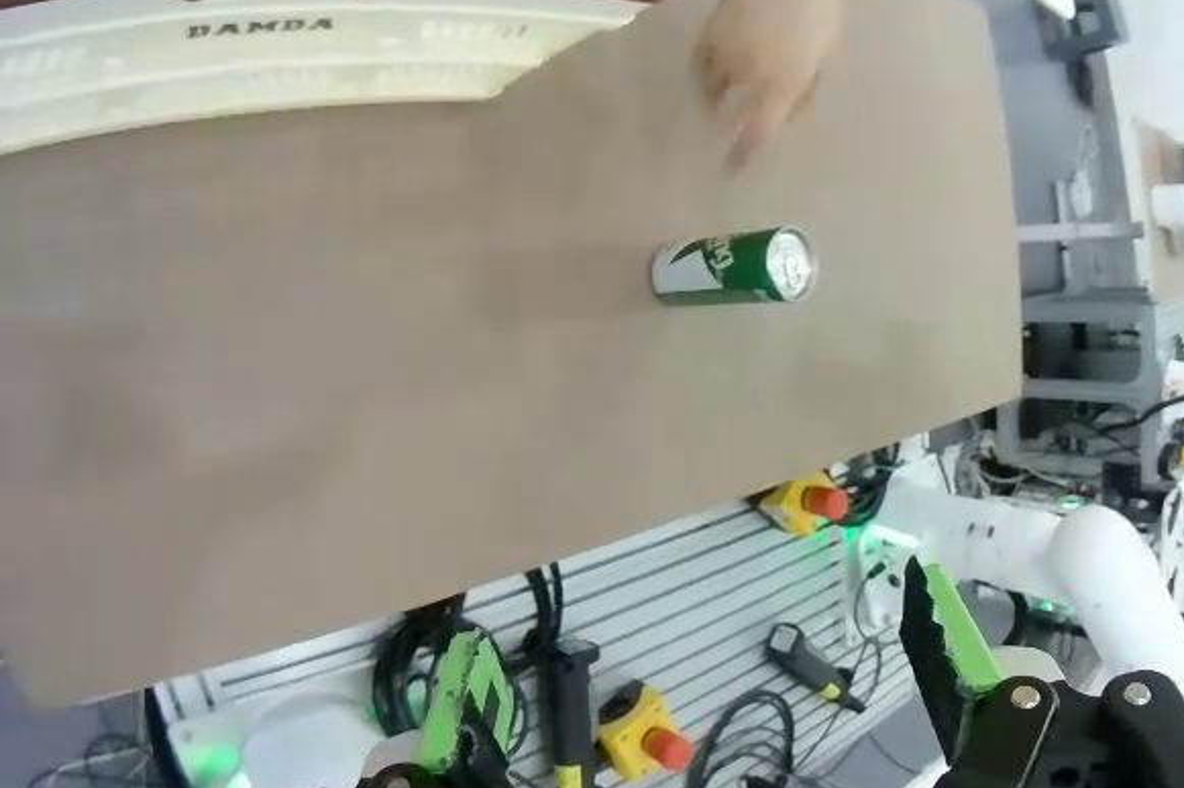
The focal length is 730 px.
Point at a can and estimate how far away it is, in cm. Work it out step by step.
Position in the image: (744, 267)
Endpoints: (733, 234), (735, 301)
Span in the image = sqrt((735 - 733)**2 + (301 - 234)**2) = 67 px
Real span ~ 4.9 cm
Depth = focal length * real span / span in the image = 730 * 4.9 / 67 = 53.4 cm
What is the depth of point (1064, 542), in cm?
76.3
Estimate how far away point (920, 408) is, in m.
0.85
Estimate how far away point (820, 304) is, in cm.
71.5
